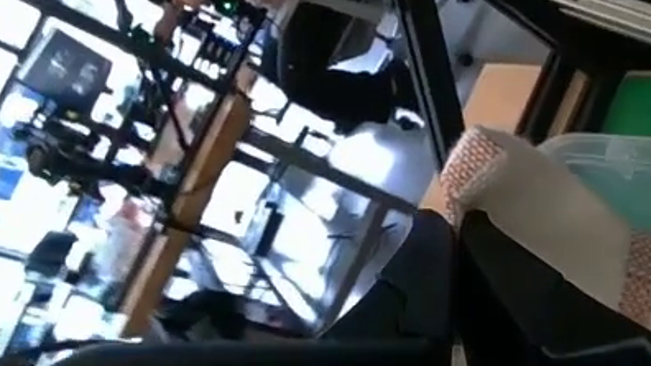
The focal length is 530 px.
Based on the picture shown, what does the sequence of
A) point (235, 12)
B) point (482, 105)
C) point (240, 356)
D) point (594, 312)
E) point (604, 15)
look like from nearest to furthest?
point (240, 356) < point (594, 312) < point (604, 15) < point (482, 105) < point (235, 12)

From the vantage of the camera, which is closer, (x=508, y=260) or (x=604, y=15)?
(x=508, y=260)

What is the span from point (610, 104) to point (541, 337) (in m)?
0.387

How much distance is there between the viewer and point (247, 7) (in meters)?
1.828

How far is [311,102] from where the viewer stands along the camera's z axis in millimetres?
2117

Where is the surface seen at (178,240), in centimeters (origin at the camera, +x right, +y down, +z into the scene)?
(-43.8, 17.1, 170.7)

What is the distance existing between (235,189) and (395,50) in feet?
4.644

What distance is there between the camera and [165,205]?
5.810 feet

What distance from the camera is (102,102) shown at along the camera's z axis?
9.553 feet

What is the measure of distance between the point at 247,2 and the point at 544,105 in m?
1.551

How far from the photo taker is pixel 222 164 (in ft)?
5.587

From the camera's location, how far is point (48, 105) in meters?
2.817

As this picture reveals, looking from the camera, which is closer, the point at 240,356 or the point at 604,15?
the point at 240,356

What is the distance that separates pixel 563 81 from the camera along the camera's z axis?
402mm

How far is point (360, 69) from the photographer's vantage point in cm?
210.1

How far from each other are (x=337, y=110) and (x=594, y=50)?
1786 millimetres

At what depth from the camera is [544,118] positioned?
41.5 cm

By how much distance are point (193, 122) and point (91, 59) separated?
1.393m

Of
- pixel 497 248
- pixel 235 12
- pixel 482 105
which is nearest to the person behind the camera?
pixel 497 248

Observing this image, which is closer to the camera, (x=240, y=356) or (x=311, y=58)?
(x=240, y=356)

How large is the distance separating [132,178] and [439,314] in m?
1.888

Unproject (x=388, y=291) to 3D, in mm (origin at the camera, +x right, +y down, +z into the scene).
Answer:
(9, 14, 71)

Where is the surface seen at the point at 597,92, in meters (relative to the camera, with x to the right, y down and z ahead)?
(0.209, -0.069, 0.382)
